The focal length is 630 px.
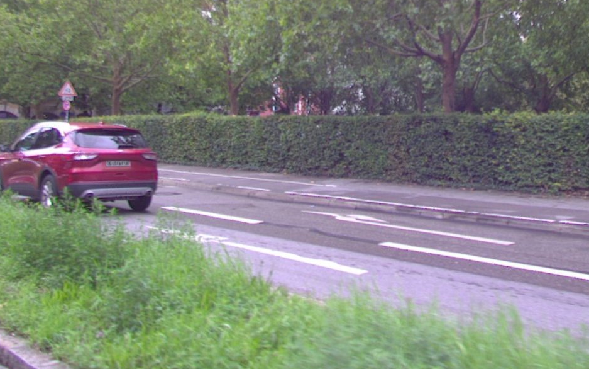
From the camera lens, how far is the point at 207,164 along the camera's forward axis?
2398cm

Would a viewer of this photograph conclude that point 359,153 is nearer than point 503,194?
No

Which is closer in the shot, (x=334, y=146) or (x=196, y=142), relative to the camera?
(x=334, y=146)

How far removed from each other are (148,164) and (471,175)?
25.7ft

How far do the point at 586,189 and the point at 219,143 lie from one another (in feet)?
44.6

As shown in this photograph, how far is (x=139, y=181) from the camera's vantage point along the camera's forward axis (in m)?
11.1

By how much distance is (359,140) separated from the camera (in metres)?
17.7

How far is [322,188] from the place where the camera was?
54.5 ft

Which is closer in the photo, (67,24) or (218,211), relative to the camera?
(218,211)

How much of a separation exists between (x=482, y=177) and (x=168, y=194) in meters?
7.62

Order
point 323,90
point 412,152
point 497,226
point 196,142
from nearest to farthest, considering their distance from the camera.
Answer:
point 497,226
point 412,152
point 196,142
point 323,90

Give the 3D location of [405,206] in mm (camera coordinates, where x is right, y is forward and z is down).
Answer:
(2305, 12947, 441)

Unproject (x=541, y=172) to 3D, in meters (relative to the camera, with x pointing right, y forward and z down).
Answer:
(5.63, 13.71, -0.23)

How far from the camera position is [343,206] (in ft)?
44.2

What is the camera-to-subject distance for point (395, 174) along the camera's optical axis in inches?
664

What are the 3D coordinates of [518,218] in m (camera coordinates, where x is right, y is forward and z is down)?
(3.99, 10.82, 0.61)

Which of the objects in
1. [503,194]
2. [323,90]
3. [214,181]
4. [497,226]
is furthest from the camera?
[323,90]

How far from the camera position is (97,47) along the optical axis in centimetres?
3720

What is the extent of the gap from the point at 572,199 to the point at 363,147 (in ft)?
20.6

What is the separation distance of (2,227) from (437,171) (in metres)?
10.5

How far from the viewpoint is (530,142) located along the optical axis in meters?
13.9

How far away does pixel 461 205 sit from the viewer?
12.6 metres

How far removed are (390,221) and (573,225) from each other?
10.6 feet
